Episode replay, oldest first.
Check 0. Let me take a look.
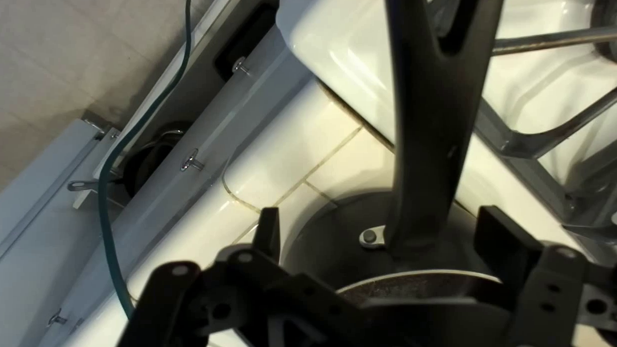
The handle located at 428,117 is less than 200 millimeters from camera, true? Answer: Yes.
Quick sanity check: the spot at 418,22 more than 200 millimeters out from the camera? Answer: No.
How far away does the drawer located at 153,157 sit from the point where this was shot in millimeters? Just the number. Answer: 923
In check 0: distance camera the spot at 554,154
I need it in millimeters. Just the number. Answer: 304
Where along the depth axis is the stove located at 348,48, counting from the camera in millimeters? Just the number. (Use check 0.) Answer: 216
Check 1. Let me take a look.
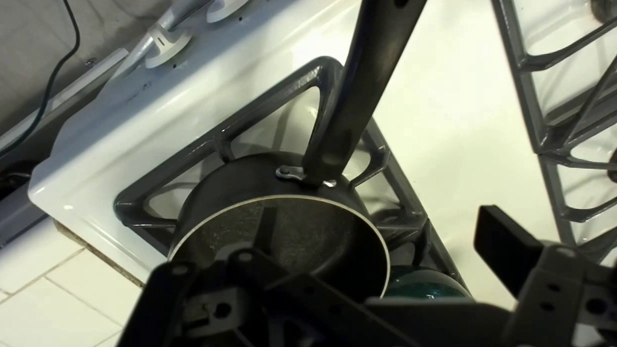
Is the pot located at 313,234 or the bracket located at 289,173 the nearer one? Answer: bracket
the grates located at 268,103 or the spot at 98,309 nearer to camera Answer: grates located at 268,103
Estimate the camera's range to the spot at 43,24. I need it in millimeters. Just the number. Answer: 1080
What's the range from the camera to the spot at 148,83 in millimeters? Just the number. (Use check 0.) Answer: 1181
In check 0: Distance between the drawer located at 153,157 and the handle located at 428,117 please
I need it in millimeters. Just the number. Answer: 911
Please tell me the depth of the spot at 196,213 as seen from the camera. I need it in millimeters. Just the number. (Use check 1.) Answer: 262
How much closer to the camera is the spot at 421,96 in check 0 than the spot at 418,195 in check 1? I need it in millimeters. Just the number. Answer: 307
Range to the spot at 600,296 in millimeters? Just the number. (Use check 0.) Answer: 112
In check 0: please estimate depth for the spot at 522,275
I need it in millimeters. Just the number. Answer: 126
